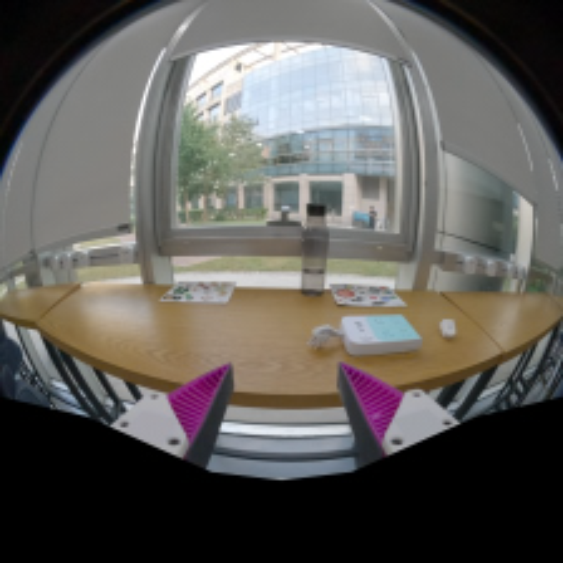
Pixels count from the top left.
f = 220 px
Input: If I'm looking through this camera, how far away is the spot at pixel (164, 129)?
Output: Approximately 54.4 centimeters
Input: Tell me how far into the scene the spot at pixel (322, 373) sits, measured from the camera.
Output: Approximately 32.9 centimeters
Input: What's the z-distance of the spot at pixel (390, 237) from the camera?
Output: Approximately 67.7 centimeters
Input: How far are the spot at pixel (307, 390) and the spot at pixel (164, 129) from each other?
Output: Approximately 86.4 centimeters
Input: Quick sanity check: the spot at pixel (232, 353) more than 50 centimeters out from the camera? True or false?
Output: False
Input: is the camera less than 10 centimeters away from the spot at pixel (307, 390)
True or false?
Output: False
